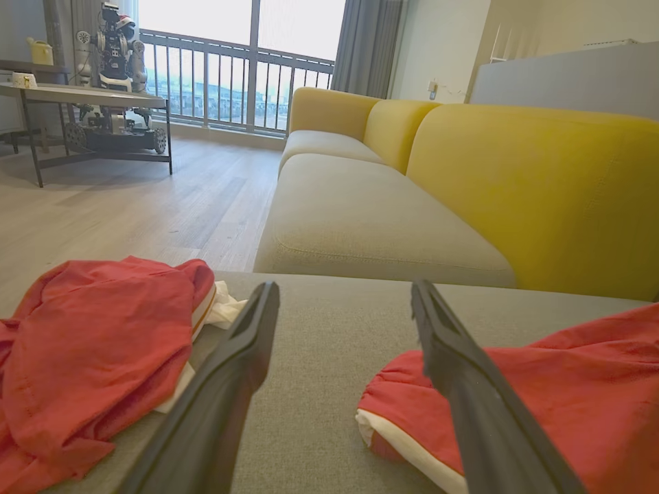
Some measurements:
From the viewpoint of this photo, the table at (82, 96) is 1.50 metres away.
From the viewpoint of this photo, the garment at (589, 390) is 0.25 metres away.
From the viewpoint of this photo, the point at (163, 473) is 0.06 metres away.
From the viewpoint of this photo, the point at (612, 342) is 0.28 metres away.
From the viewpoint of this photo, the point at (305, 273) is 0.66 metres away.
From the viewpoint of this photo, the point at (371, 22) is 2.89 metres away.
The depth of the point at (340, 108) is 2.40 metres.
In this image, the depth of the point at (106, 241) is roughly 1.22 metres.
